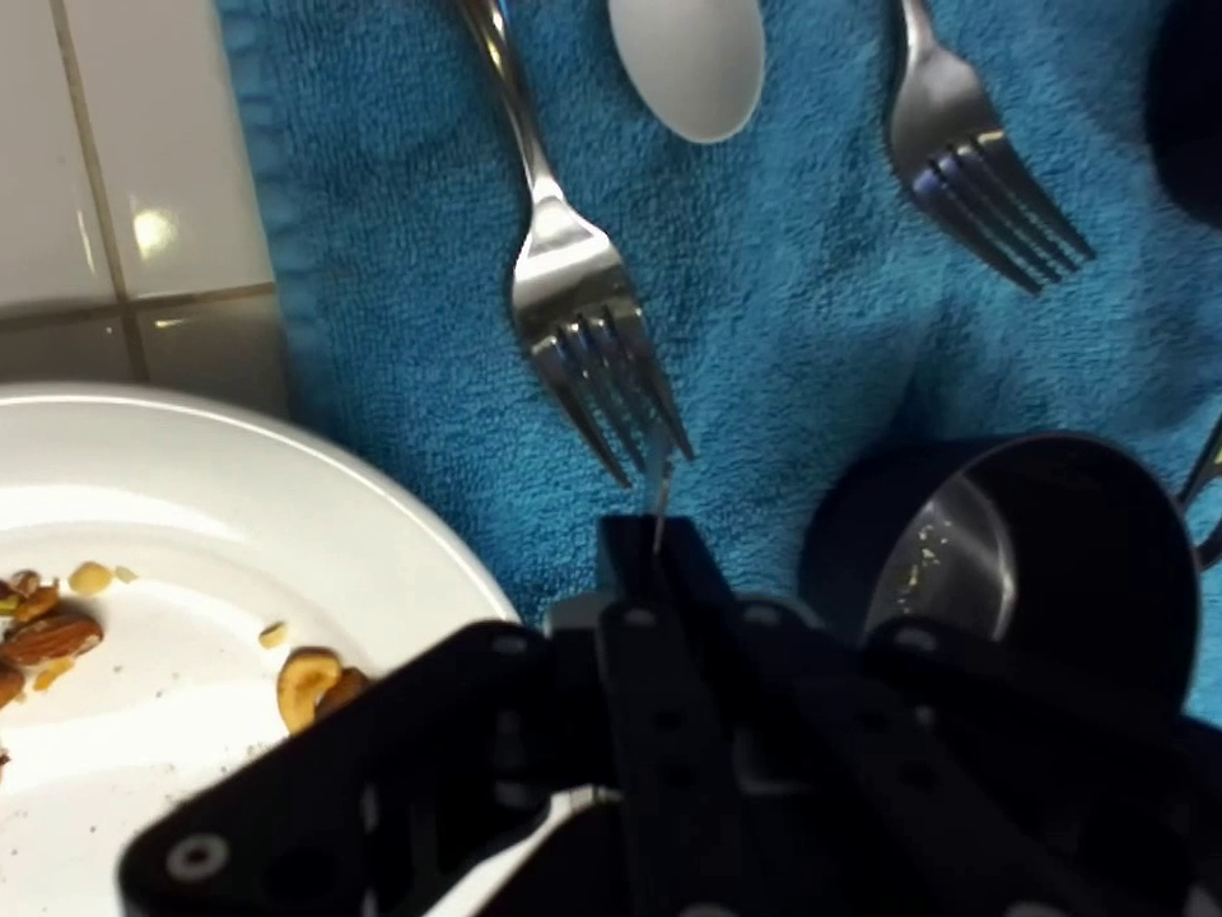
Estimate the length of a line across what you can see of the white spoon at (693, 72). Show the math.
Real span ~ 3.2 cm
Edge pixels: (625, 72), (765, 72)
Span in the image = 765 - 625 = 140 px
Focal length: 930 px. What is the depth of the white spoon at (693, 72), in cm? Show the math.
Depth = focal length * real span / span in the image = 930 * 3.2 / 140 = 21.3 cm
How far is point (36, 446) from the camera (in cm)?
18.8
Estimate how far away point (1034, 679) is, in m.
0.11
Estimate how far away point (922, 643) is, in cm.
11.9
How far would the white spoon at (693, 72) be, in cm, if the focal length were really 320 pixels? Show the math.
Depth = focal length * real span / span in the image = 320 * 3.2 / 140 = 7.3 cm
